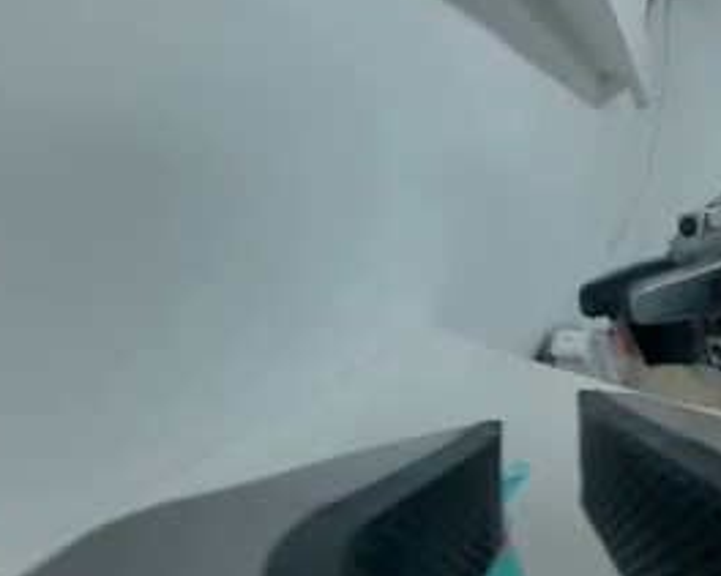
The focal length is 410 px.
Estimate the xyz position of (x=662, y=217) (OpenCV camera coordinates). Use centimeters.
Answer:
(156.5, -32.8, 176.2)

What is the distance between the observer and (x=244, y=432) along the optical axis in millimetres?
492

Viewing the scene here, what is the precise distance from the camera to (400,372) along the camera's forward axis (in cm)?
64.6

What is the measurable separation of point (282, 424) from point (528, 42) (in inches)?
32.30

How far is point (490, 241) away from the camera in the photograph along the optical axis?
0.86 m

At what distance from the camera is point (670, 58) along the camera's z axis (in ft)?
5.01

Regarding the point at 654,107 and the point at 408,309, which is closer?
the point at 408,309

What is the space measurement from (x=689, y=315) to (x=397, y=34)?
0.45 metres

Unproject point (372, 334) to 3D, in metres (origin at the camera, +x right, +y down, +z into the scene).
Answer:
(0.017, 0.068, 0.633)

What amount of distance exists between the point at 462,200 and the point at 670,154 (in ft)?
5.81

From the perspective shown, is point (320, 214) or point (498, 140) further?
point (498, 140)

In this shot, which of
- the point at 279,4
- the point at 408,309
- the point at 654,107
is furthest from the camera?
the point at 654,107

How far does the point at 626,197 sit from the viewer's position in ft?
6.12

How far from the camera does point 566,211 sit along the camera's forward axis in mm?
1314

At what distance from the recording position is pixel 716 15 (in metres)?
1.29

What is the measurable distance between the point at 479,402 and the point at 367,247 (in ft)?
0.88

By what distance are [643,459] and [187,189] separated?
0.36 meters

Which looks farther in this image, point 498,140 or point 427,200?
point 498,140

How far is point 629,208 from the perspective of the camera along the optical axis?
1869mm

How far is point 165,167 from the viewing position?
1.096ft

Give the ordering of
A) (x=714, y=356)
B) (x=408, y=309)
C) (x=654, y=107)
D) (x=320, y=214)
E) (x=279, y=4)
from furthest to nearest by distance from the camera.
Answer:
1. (x=654, y=107)
2. (x=408, y=309)
3. (x=320, y=214)
4. (x=279, y=4)
5. (x=714, y=356)

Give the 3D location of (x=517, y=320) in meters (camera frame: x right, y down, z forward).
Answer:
(0.456, 0.111, 1.194)

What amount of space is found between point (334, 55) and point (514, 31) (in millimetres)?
479
